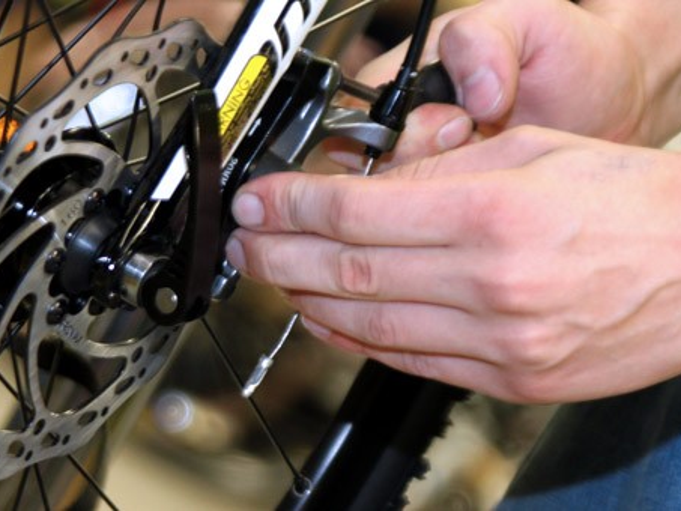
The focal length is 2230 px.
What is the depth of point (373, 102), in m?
0.83
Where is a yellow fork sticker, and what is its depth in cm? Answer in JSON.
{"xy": [244, 98], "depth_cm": 78.4}
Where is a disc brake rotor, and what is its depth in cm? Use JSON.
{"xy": [39, 260], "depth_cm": 77.0}
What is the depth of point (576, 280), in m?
0.72
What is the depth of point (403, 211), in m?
0.73
